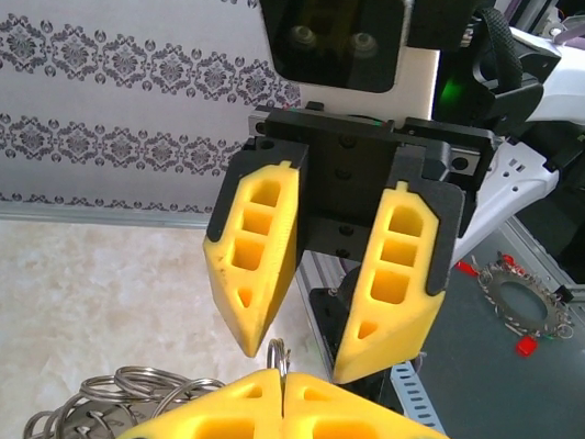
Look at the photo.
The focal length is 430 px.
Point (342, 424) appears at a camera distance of 7.1 cm.
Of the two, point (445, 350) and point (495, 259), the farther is point (495, 259).
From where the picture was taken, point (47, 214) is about 61.6 cm away.
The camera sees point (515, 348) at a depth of 66.6 cm.
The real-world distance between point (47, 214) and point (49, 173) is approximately 6.7 cm.
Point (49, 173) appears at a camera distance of 64.1 cm.
